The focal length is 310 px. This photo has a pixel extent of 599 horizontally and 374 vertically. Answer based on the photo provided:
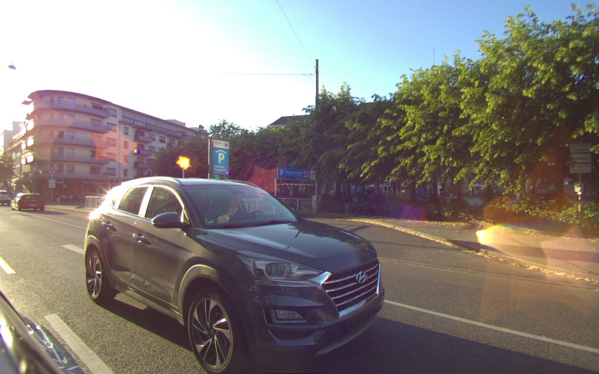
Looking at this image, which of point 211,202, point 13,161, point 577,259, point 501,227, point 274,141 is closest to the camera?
point 211,202

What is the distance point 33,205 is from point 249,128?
1917cm

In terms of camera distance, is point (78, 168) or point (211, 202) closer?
point (211, 202)

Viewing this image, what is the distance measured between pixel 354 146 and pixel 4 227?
56.0 ft

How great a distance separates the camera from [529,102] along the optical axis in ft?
35.4

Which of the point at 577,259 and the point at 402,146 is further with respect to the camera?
the point at 402,146

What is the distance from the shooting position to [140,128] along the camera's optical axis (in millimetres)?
65382

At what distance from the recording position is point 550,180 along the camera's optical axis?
38.7ft

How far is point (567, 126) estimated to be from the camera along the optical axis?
10.8 m

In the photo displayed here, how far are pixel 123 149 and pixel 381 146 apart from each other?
60969mm

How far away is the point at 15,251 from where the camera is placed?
7.98 m

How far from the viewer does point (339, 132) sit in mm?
20338

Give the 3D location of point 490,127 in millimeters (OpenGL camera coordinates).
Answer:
(7369, 2136, -11718)

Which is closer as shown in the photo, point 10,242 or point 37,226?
point 10,242

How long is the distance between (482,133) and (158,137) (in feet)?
237

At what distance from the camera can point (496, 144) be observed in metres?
11.7

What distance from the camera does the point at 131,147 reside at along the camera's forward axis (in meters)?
65.0

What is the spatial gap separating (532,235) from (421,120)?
6450mm

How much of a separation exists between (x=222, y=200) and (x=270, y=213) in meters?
0.87

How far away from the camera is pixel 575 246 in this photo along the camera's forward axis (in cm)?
853

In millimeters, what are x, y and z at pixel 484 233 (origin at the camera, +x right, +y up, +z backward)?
(6646, -1637, -10889)

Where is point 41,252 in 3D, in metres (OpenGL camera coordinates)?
(-6.35, -1.62, -7.81)

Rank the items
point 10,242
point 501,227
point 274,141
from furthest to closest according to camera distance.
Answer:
point 274,141, point 501,227, point 10,242
